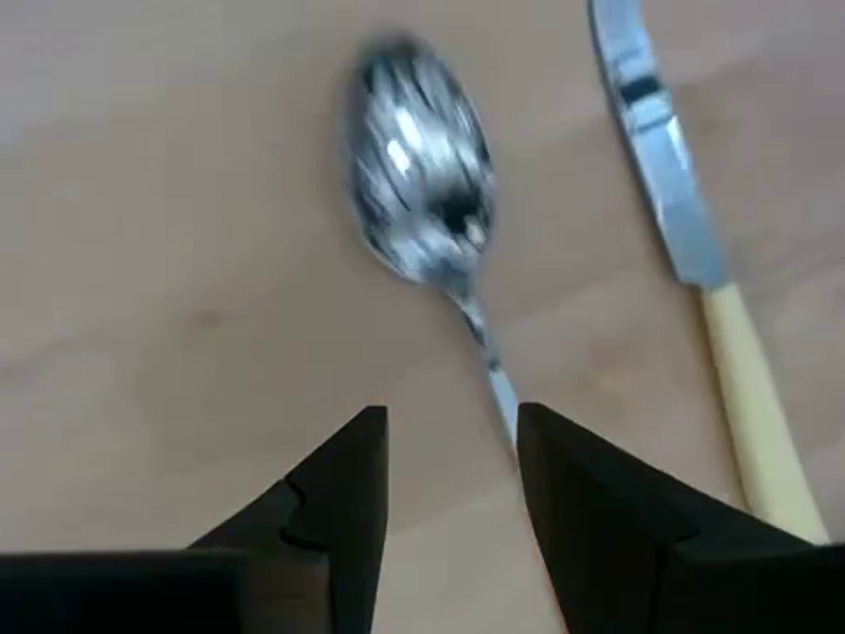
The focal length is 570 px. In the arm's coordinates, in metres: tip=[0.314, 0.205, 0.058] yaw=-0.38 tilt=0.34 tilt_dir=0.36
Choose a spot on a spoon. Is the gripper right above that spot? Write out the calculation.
Spoon: at (426, 168)
Where the gripper would land: (377, 362)
Offset right in the image ≈ 0.007 m
Offset up in the image ≈ 0.053 m
Image right, in the arm's axes = (cos(yaw), sin(yaw)) = (cos(-0.38), sin(-0.38)) = (0.929, -0.371)
Image up, in the arm's axes = (-sin(yaw), cos(yaw)) = (0.371, 0.929)
Move = offset right · image right + offset up · image up = 0.007 · (0.929, -0.371) + 0.053 · (0.371, 0.929) = (0.026, 0.047) m
Target = tip + move = (0.314, 0.205) + (0.026, 0.047) = (0.340, 0.252) m
Distance to move = √(0.026² + 0.047²) = 0.054 m
Lined up (within 0.02 m)? 0.054 ≥ 0.02, so no
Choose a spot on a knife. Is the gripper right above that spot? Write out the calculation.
Knife: at (673, 194)
Where the gripper would land: (377, 362)
Offset right in the image ≈ 0.098 m
Offset up in the image ≈ 0.051 m
Image right, in the arm's axes = (cos(yaw), sin(yaw)) = (cos(-0.38), sin(-0.38)) = (0.929, -0.371)
Image up, in the arm's axes = (-sin(yaw), cos(yaw)) = (0.371, 0.929)
Move = offset right · image right + offset up · image up = 0.098 · (0.929, -0.371) + 0.051 · (0.371, 0.929) = (0.110, 0.011) m
Target = tip + move = (0.314, 0.205) + (0.110, 0.011) = (0.424, 0.216) m
Distance to move = √(0.110² + 0.011²) = 0.111 m
Lined up (within 0.02 m)? 0.111 ≥ 0.02, so no
